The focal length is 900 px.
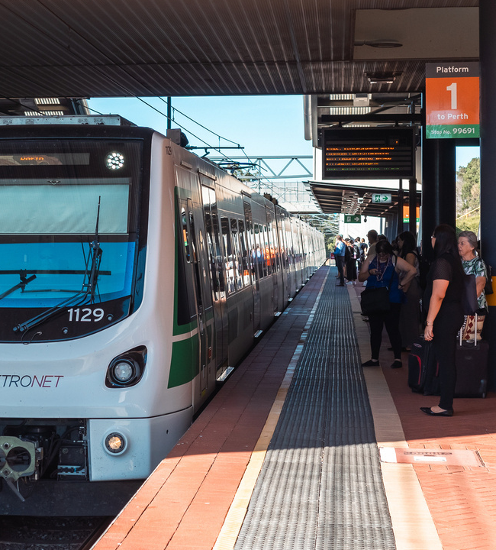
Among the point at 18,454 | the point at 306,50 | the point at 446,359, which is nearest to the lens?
the point at 18,454

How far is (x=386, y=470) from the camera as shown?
6.33 metres

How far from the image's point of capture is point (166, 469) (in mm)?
6298

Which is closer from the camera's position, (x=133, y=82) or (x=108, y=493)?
(x=108, y=493)

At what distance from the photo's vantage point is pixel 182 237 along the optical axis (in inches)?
290

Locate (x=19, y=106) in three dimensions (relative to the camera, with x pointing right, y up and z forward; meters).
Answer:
(-6.88, 5.07, 27.05)

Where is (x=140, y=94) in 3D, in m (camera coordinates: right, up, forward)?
(-2.27, 3.82, 19.09)

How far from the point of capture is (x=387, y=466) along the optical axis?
644 centimetres

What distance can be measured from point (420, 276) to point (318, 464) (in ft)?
29.7

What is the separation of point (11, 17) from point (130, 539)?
9.50 meters

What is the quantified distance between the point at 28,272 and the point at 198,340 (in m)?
1.69

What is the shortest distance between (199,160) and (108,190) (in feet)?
6.93

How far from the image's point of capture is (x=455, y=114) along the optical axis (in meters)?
11.5

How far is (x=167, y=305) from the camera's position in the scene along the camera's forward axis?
6.79 meters

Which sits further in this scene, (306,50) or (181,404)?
(306,50)

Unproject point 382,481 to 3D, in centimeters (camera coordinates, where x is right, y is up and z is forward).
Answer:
(90, -138, 604)

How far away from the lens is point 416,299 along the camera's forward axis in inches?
539

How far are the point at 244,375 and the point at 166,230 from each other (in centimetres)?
400

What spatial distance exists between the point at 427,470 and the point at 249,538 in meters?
1.93

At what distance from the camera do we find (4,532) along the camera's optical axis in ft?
23.1

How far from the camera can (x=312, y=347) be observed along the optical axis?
548 inches

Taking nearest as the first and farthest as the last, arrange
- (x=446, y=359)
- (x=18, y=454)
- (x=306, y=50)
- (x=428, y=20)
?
(x=18, y=454) → (x=446, y=359) → (x=428, y=20) → (x=306, y=50)

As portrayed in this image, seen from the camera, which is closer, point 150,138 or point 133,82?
point 150,138
